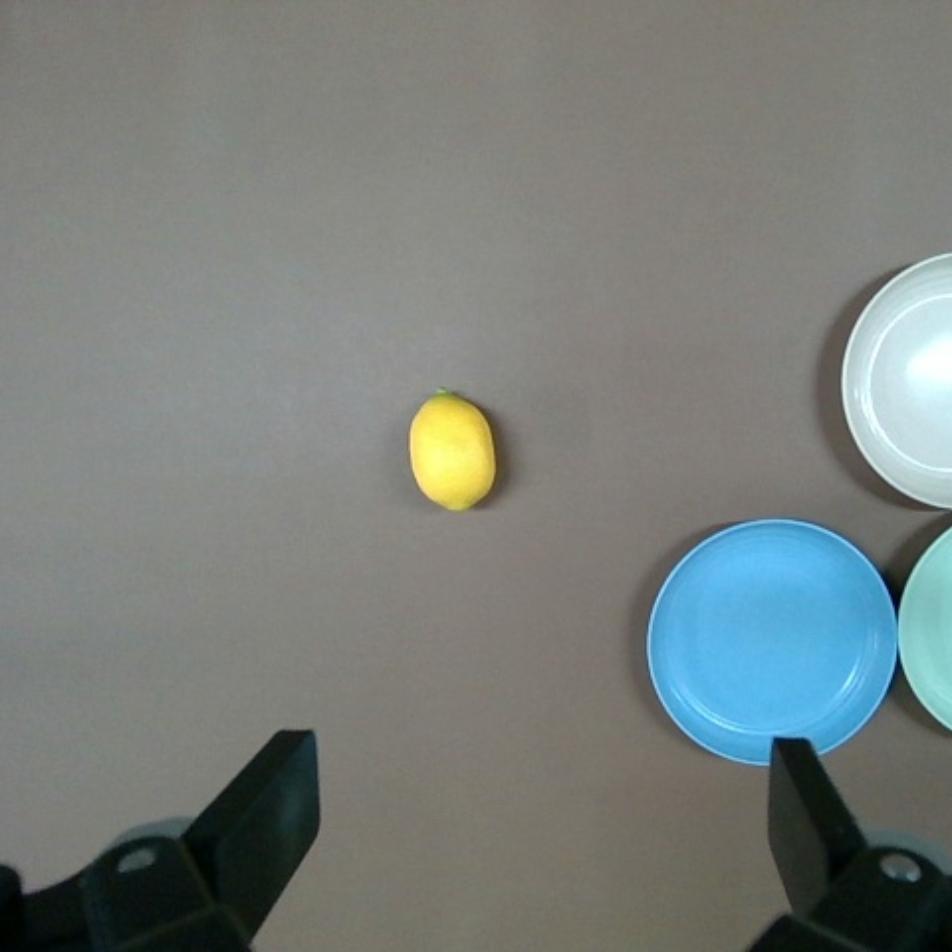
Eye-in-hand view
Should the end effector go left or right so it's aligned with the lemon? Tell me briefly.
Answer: It's left for the lemon.
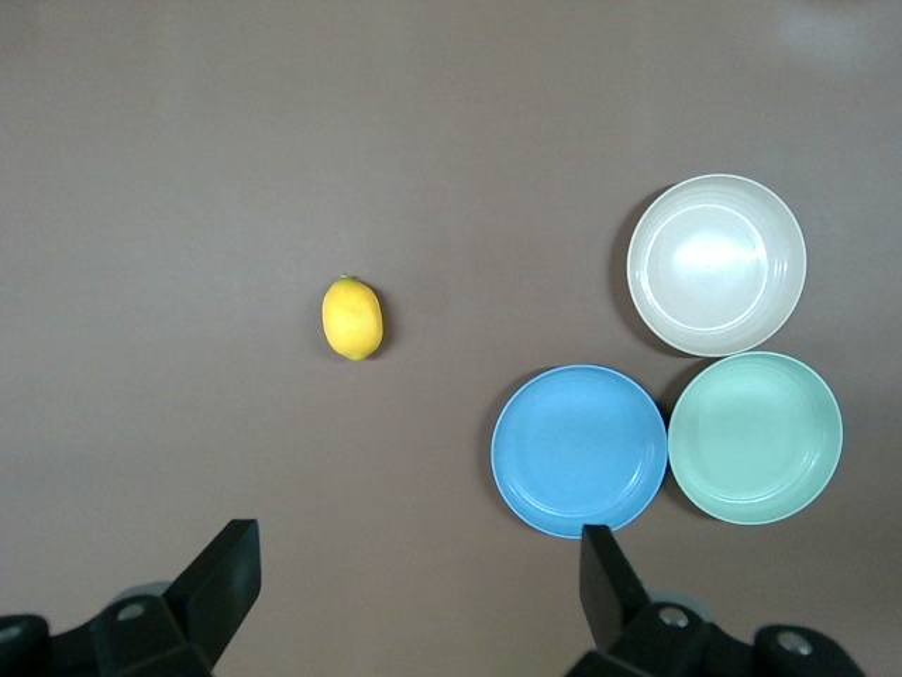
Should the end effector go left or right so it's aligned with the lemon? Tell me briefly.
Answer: It's left for the lemon.
